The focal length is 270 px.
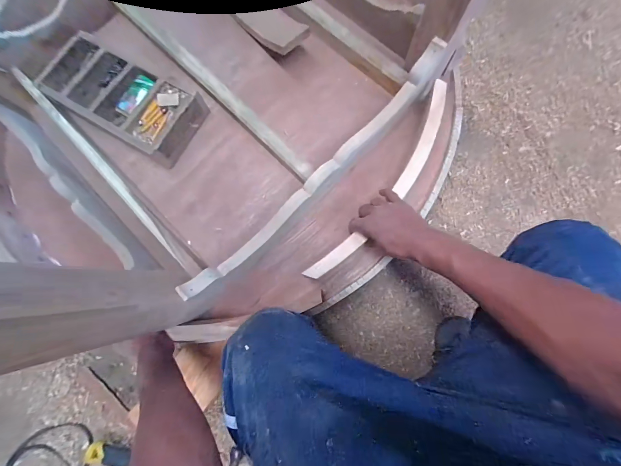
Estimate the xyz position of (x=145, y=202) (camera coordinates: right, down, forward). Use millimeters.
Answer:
(-378, -71, 616)

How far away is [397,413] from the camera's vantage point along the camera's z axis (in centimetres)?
33.2

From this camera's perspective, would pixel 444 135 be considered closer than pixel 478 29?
Yes

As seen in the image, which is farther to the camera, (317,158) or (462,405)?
(317,158)

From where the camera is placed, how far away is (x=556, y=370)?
0.860ft

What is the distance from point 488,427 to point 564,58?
0.920 metres

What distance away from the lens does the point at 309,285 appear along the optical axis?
0.598 metres

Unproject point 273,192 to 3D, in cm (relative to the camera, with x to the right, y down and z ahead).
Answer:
(-8.7, -9.5, 63.7)

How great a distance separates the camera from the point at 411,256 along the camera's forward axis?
1.290ft

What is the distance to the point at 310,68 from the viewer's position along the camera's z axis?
68.5cm

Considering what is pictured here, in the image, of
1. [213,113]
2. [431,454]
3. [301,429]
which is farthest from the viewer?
[213,113]

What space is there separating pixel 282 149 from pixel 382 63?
1.005ft

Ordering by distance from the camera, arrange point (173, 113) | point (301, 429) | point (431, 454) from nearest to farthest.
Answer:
point (431, 454)
point (301, 429)
point (173, 113)

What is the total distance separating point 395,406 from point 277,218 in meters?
0.371

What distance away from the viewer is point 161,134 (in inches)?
23.86

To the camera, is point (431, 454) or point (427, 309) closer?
point (431, 454)

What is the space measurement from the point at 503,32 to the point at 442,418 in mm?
947

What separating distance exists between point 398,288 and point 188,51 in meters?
0.780

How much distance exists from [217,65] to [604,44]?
39.73 inches

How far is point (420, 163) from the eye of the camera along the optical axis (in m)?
0.537

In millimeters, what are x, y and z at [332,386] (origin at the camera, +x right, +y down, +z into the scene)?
(29, 202, 353)

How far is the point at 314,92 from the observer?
0.676 meters

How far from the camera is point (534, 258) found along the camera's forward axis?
33.9cm
